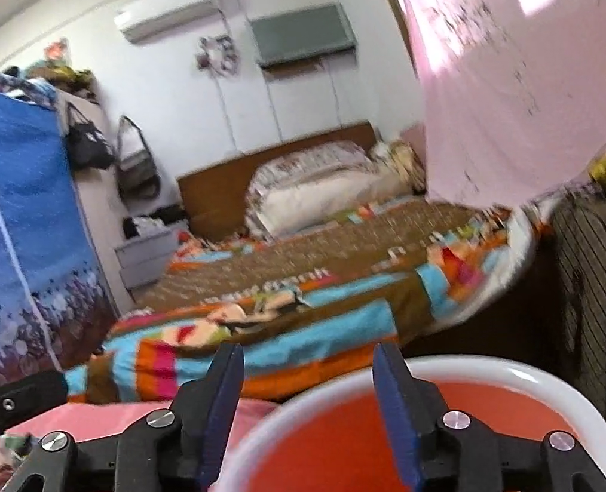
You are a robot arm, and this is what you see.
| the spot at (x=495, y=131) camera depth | 1.16 m |
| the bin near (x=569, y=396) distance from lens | 0.20 m |
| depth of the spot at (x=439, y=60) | 1.36 m |
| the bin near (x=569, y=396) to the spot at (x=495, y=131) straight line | 1.20 m |
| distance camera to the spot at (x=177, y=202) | 2.52 m |
